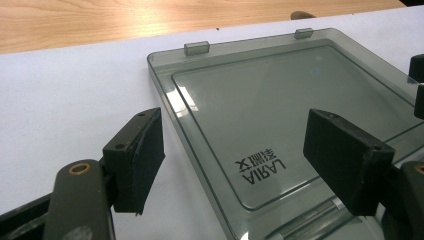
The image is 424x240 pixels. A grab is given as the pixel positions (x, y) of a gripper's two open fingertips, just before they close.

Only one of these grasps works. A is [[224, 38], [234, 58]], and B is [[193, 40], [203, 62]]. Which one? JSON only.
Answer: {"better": "B", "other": "misses"}

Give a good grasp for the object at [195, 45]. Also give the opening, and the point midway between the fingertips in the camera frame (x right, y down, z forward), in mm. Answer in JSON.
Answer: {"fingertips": [[191, 40], [202, 62]], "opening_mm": 27, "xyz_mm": [-13, -57, 180]}

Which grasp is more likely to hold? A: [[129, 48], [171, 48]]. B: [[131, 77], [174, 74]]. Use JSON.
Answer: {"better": "B", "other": "misses"}

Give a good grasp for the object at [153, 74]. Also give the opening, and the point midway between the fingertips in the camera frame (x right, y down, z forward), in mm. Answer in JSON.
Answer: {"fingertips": [[132, 73], [171, 71]], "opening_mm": 28, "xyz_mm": [-44, -35, 159]}

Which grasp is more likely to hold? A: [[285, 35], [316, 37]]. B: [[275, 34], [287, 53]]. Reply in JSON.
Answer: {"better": "A", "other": "misses"}

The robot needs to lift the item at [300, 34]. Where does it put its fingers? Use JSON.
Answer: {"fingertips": [[296, 27], [307, 46]]}

